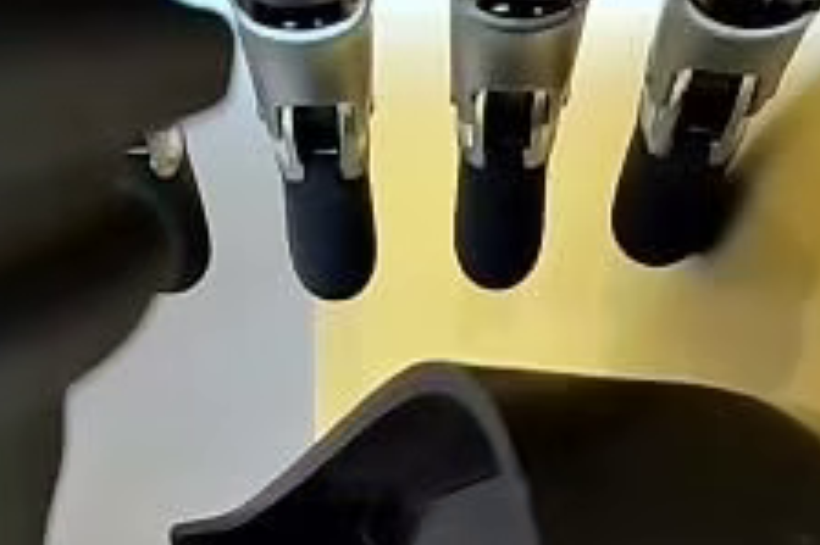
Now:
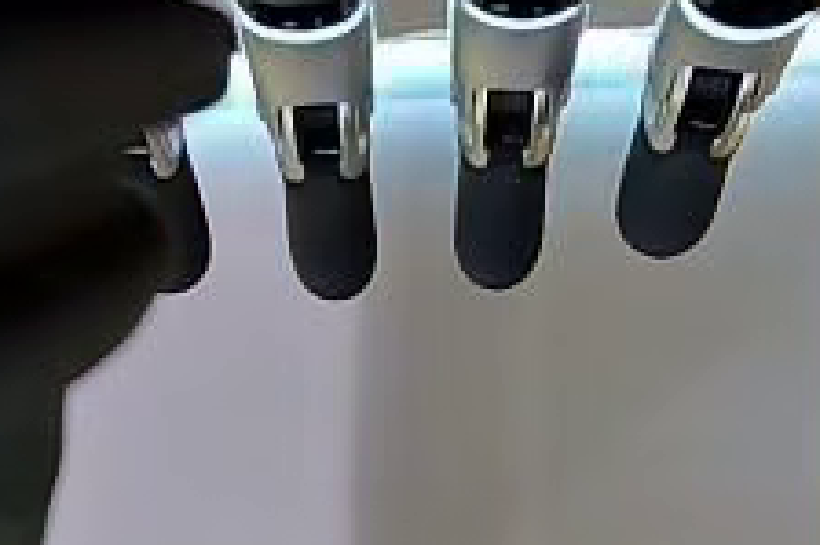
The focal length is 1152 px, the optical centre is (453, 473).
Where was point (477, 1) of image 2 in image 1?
on the gripper
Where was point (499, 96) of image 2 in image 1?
on the gripper
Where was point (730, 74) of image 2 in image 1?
on the gripper
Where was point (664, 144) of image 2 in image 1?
on the gripper
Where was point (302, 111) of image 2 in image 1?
on the gripper
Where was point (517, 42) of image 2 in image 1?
on the gripper
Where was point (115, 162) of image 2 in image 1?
on the gripper
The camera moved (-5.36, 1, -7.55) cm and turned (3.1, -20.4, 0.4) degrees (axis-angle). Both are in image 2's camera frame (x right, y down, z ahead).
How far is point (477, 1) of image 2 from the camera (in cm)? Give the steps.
Same point in image 1: it moves with the camera, so can't triangulate
Depth ~ 14.6 cm
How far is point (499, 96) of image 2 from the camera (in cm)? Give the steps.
Same point in image 1: it moves with the camera, so can't triangulate
Depth ~ 16.4 cm
